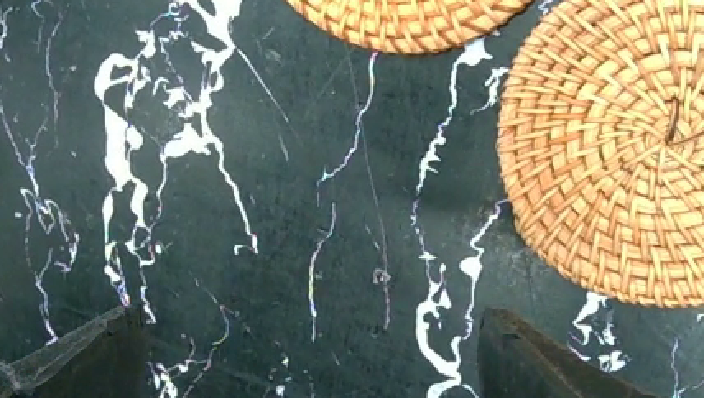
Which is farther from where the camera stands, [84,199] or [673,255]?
[84,199]

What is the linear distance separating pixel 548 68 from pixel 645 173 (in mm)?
41

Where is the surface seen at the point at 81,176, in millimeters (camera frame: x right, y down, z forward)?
(-109, -9, 286)

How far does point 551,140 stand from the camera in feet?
0.692

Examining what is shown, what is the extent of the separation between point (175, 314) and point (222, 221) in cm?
4.8

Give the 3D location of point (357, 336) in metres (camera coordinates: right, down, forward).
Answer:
(0.002, 0.050, 0.256)

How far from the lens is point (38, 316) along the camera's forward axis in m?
0.312

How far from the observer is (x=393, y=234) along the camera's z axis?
0.242 metres

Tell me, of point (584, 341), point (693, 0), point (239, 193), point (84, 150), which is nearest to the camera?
point (693, 0)

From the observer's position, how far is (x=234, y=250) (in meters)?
0.267

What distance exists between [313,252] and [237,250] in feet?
0.102

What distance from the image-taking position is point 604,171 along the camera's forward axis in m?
0.207

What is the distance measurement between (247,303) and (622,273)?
13.5cm

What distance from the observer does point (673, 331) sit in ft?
0.707

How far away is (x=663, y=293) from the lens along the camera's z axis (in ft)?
0.687

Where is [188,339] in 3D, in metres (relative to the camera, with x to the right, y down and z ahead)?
(-0.066, 0.057, 0.284)

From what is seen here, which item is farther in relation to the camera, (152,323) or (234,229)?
(152,323)

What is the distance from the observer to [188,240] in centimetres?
27.3

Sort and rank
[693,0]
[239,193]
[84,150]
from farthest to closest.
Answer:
1. [84,150]
2. [239,193]
3. [693,0]

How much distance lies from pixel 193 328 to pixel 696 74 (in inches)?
7.82

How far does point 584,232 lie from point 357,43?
90 millimetres

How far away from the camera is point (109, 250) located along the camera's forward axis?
28.9 cm

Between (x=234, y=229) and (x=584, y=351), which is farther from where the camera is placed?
(x=234, y=229)
